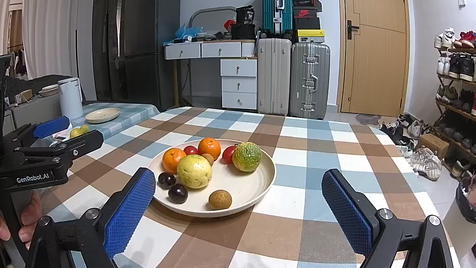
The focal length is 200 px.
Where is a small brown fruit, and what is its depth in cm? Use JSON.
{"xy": [221, 200], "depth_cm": 23.2}
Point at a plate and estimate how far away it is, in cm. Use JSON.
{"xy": [104, 115], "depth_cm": 86.3}
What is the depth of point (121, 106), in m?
1.069
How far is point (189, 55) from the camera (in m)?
1.939
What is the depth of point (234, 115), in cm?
63.1
